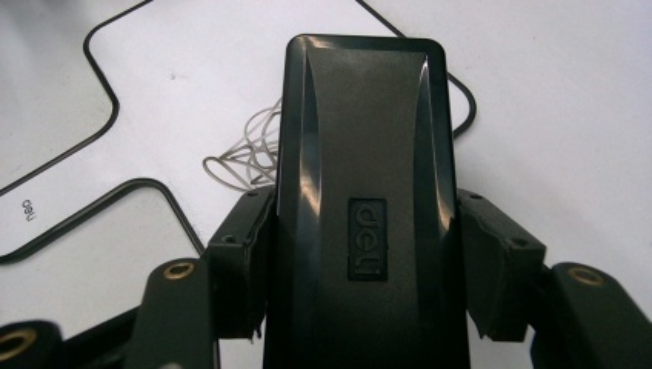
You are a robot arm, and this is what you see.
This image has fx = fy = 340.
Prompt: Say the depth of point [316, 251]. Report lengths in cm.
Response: 7.4

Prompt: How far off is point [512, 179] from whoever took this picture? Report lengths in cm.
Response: 16.4

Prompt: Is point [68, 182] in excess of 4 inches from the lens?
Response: yes

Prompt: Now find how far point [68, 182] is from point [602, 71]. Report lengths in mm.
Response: 299

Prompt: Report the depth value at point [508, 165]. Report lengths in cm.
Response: 16.7

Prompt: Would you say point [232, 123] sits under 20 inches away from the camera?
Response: yes

